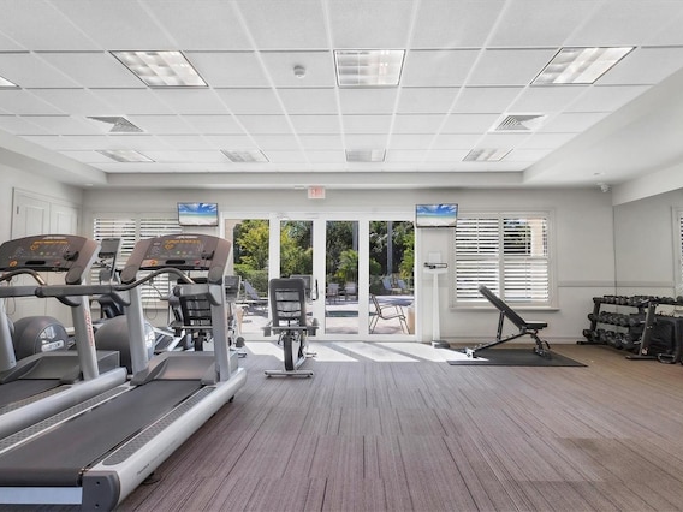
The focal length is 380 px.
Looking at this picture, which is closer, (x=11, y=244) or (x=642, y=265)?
(x=11, y=244)

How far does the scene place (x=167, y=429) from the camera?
2443 millimetres

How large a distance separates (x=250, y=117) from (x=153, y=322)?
4.81 metres

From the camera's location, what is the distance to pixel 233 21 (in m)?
2.76

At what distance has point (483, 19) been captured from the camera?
8.79ft

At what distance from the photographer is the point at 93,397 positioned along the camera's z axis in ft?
10.7

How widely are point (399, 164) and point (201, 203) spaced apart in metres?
3.80

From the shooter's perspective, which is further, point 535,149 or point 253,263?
point 253,263

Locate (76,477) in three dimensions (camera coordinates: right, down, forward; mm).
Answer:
(-1313, 1102, 1919)

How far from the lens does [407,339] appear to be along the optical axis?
23.2ft

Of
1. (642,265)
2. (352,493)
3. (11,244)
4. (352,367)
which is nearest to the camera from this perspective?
(352,493)

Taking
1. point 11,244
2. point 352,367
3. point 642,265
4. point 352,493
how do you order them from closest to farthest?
1. point 352,493
2. point 11,244
3. point 352,367
4. point 642,265

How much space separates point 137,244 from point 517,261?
6.30 metres

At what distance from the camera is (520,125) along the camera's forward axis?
14.9 ft

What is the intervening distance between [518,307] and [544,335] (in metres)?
0.70

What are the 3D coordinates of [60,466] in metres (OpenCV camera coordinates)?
(-1.43, 1.08, 1.98)

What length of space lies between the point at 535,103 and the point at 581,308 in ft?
15.0

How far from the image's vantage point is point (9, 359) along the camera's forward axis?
3.44 metres

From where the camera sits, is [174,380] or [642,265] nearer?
[174,380]

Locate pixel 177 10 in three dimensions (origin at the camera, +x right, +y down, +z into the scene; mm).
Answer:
(-1137, -1712, 2667)

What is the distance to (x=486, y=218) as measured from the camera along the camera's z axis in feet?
23.4

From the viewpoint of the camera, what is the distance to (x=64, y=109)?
4287 mm

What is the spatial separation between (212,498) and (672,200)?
741 centimetres
